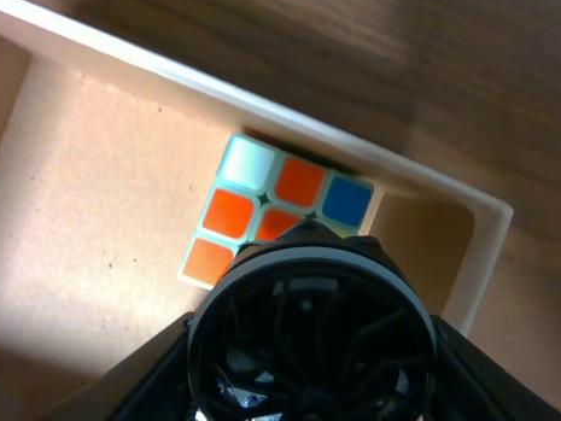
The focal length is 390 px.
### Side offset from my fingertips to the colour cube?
1.2 centimeters to the left

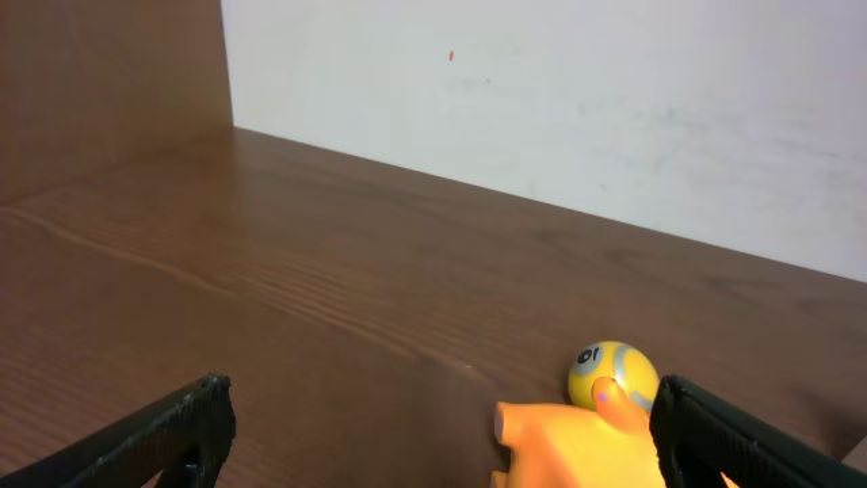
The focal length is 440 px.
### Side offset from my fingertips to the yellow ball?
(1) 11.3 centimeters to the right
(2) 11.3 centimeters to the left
1

